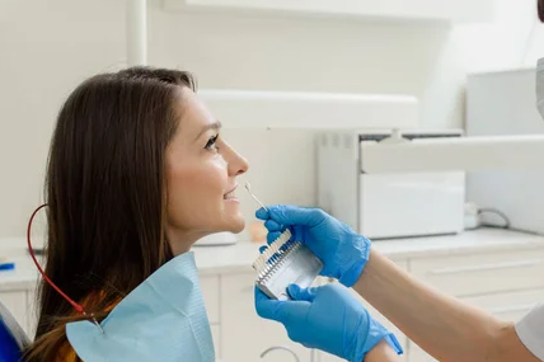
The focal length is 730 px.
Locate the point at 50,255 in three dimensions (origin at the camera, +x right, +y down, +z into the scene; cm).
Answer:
(-37, 12, 122)

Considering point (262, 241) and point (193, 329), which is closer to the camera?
point (193, 329)

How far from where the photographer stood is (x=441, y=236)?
2.83 metres

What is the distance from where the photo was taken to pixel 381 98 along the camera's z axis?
1.75 m

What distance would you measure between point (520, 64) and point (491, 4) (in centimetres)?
52

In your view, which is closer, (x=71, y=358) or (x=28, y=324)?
(x=71, y=358)

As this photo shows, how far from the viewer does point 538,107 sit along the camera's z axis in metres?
1.23

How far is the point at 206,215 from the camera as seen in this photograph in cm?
123

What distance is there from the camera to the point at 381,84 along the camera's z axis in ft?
10.2

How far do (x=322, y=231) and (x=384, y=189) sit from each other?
4.24 feet

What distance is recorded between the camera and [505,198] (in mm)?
3059

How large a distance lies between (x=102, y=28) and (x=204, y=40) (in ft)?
1.24

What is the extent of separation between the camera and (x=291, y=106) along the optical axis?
1.59 meters

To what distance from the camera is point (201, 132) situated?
48.9 inches

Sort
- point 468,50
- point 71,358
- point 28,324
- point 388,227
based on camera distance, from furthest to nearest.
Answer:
1. point 468,50
2. point 388,227
3. point 28,324
4. point 71,358

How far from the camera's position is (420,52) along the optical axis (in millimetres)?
3163

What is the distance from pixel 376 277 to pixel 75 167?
25.0 inches

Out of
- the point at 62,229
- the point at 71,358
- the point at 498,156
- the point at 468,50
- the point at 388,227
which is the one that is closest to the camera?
the point at 71,358

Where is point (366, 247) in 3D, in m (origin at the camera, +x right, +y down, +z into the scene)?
(0.19, 0.13, 1.47)

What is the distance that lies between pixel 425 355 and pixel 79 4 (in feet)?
5.72

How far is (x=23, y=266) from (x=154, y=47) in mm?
943

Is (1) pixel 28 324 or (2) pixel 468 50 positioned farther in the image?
(2) pixel 468 50

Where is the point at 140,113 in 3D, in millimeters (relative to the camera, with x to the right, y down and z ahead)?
(-212, -108, 1184)
